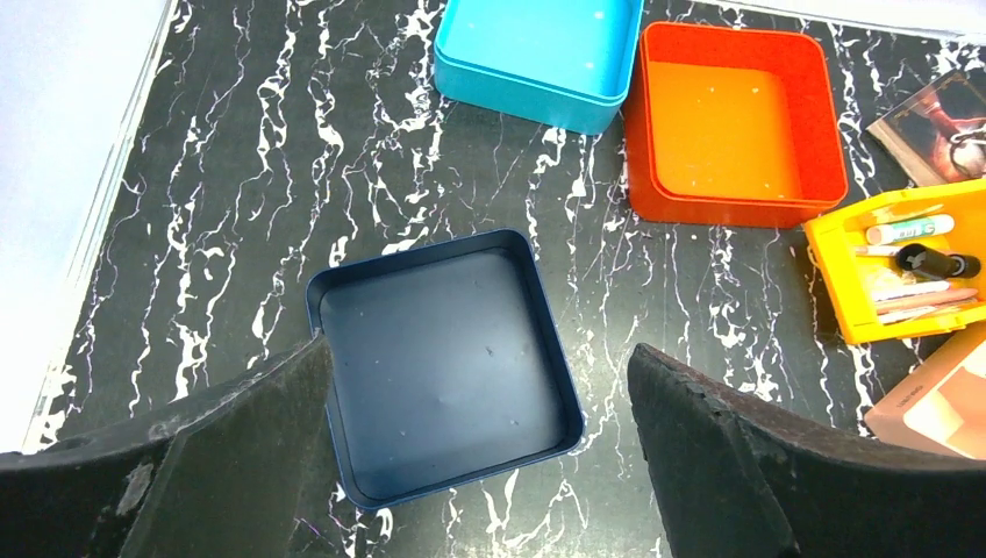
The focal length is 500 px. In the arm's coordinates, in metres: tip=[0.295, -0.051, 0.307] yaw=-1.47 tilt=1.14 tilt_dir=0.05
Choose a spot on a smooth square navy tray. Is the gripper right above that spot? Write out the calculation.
Smooth square navy tray: at (430, 395)
Going straight down, the gripper lands at: (445, 393)
Gap right in the picture ~ -0.012 m
Gap up in the picture ~ -0.002 m
Picture right, in the arm's axes = (cos(yaw), sin(yaw)) = (cos(-1.47), sin(-1.47)) = (0.101, -0.995)
Picture up, in the arm's axes = (-sin(yaw), cos(yaw)) = (0.995, 0.101)
Move = gap right * picture right + gap up * picture up = -0.012 * (0.101, -0.995) + (-0.002) * (0.995, 0.101) = (-0.003, 0.012) m
New position = tip + move = (0.295, -0.051) + (-0.003, 0.012) = (0.292, -0.039) m
Distance to move = sqrt((-0.003)**2 + 0.012**2) = 0.012 m
Lined up (within 0.02 m)? 0.012 < 0.02, so yes
